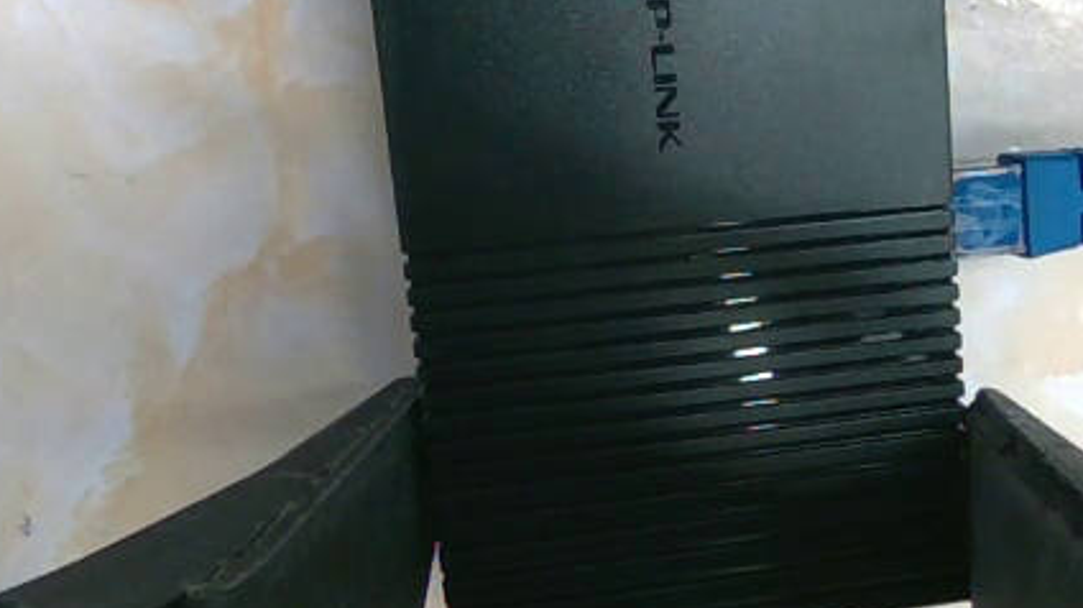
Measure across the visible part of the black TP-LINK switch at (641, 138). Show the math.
True size ≈ 6.3 cm
Endpoints: (393, 167), (946, 104)
Size in the image = √((946 - 393)² + (167 - 104)²) = 557 px
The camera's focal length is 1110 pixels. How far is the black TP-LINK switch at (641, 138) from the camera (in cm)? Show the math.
Distance = focal length × true size / size in the image = 1110 × 6.3 / 557 = 12.6 cm
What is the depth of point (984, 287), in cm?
16.1
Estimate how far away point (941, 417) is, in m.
0.134
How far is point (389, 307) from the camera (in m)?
0.150
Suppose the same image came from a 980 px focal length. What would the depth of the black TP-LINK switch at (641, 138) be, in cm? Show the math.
Distance = focal length × true size / size in the image = 980 × 6.3 / 557 = 11.1 cm
